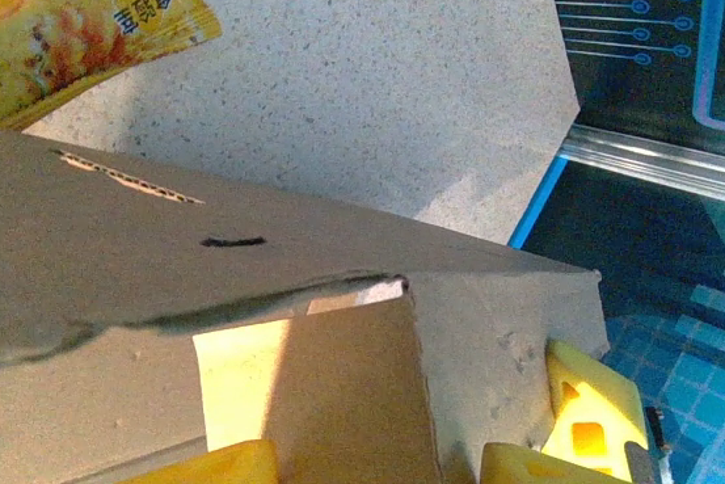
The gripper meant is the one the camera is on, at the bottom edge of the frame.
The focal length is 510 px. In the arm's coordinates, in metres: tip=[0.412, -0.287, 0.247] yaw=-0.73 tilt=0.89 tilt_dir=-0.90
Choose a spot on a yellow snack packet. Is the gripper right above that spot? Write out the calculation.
Yellow snack packet: at (39, 33)
Spot straight below the gripper: (377, 468)
Offset right in the image: about 0.036 m, ignoring height (the point only appears left of the landing spot because of the viewpoint)
Offset up in the image: about 0.050 m
Image right, in the arm's axes = (cos(yaw), sin(yaw)) = (cos(-0.73), sin(-0.73)) = (0.745, -0.667)
Image up, in the arm's axes = (-sin(yaw), cos(yaw)) = (0.667, 0.745)
Move = offset right * image right + offset up * image up = 0.036 * (0.745, -0.667) + 0.050 * (0.667, 0.745) = (0.060, 0.013) m
New position = tip + move = (0.412, -0.287) + (0.060, 0.013) = (0.472, -0.274) m
Distance to move = sqrt(0.060^2 + 0.013^2) = 0.061 m
Lined up (within 0.02 m)? 0.061 >= 0.02, so no
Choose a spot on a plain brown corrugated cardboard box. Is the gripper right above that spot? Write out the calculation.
Plain brown corrugated cardboard box: at (384, 353)
Spot straight below the gripper: (377, 468)
Offset right in the image: about 0.004 m
Offset up in the image: about 0.024 m
Image right, in the arm's axes = (cos(yaw), sin(yaw)) = (cos(-0.73), sin(-0.73)) = (0.745, -0.667)
Image up, in the arm's axes = (-sin(yaw), cos(yaw)) = (0.667, 0.745)
Move = offset right * image right + offset up * image up = 0.004 * (0.745, -0.667) + 0.024 * (0.667, 0.745) = (0.019, 0.015) m
New position = tip + move = (0.412, -0.287) + (0.019, 0.015) = (0.431, -0.272) m
Distance to move = sqrt(0.019^2 + 0.015^2) = 0.024 m
Lined up (within 0.02 m)? 0.024 >= 0.02, so no
